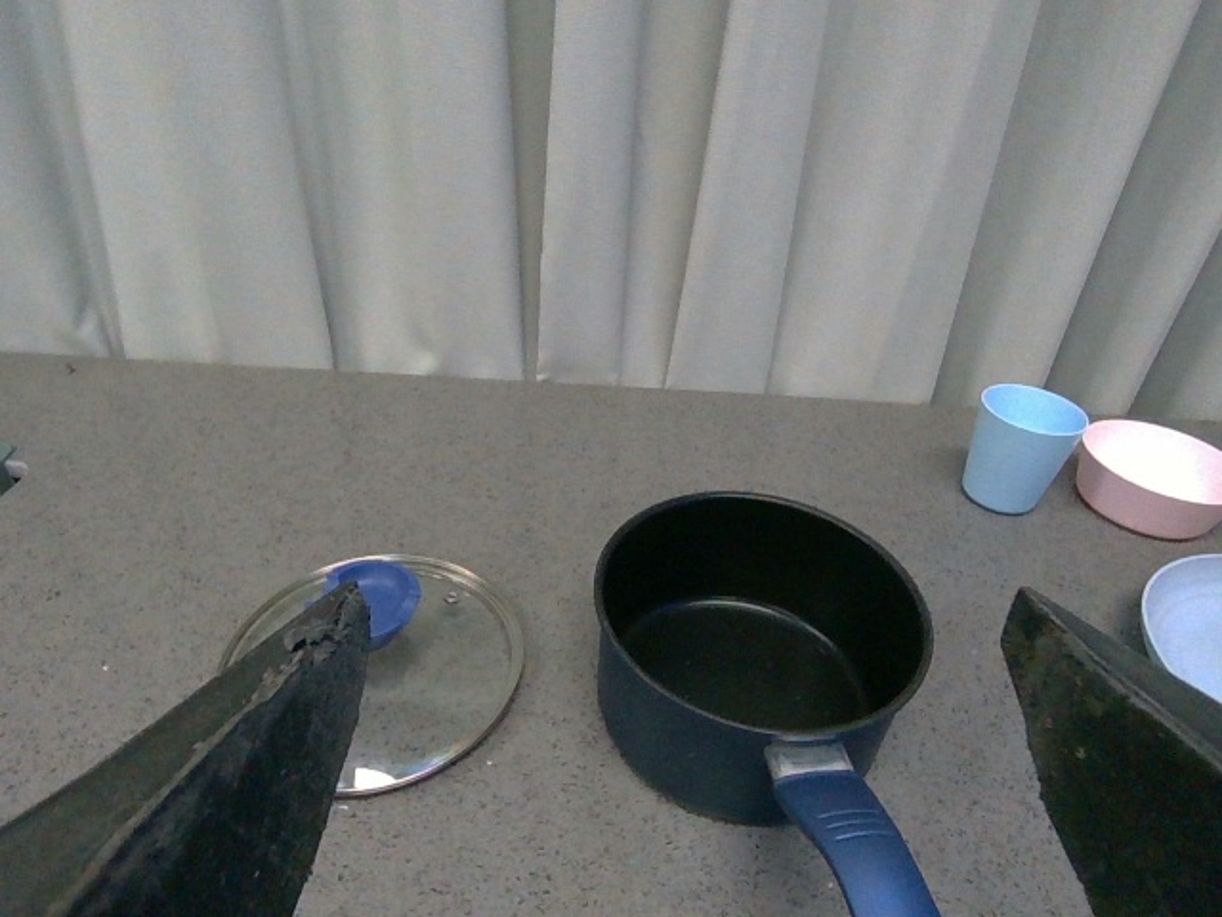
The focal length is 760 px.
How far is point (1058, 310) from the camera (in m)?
0.688
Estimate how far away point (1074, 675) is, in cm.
8.5
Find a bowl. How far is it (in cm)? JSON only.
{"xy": [1180, 600], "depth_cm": 51.5}
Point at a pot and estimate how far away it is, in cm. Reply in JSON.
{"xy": [766, 644], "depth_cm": 45.9}
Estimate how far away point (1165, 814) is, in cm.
7.4
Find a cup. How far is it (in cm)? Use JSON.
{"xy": [1028, 428], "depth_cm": 55.4}
